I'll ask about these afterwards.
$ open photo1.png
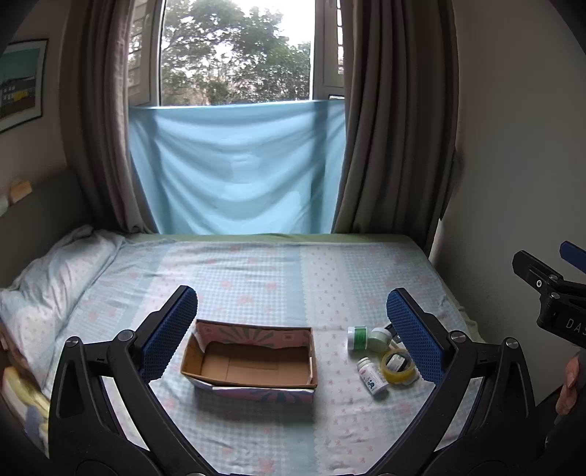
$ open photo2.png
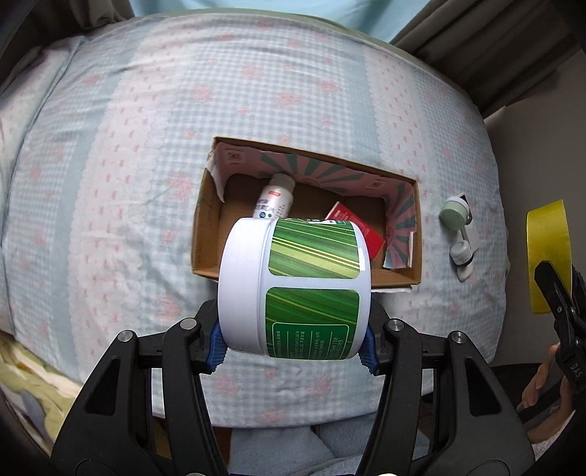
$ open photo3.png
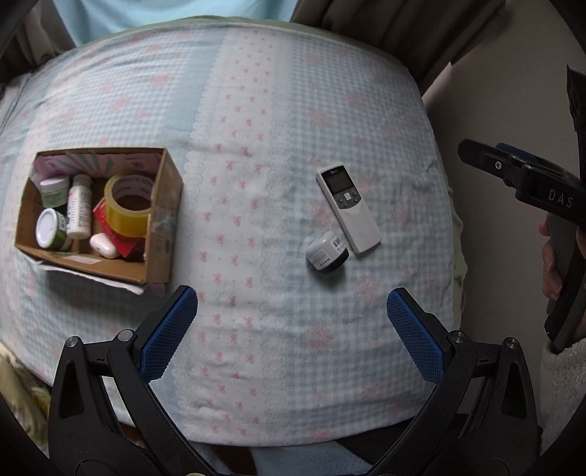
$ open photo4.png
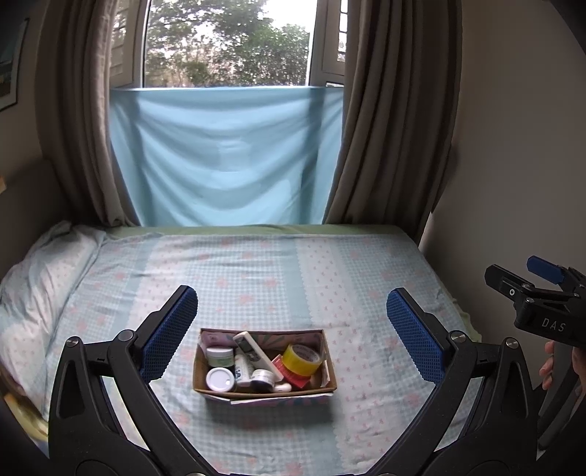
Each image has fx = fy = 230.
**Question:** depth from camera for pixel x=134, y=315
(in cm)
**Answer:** 59.2cm

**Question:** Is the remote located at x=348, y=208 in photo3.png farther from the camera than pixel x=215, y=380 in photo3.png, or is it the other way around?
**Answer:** the remote located at x=348, y=208 in photo3.png

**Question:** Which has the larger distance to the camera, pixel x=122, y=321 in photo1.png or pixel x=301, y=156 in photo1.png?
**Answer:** pixel x=301, y=156 in photo1.png

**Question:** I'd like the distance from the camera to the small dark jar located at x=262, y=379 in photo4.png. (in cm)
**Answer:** 42.8cm

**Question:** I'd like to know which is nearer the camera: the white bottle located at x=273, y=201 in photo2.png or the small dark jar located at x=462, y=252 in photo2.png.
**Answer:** the white bottle

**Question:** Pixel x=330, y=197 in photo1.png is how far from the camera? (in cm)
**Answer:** 114.3cm

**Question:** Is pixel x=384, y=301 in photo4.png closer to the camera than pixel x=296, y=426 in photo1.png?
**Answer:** no

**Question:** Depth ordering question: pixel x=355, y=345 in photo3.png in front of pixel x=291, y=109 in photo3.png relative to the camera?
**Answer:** yes

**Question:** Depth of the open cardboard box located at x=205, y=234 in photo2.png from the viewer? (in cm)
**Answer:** 27.7cm

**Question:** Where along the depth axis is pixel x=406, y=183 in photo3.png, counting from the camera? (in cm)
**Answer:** 44.5cm

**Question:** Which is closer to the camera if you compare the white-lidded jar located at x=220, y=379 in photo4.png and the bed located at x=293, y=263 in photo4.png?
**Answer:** the white-lidded jar

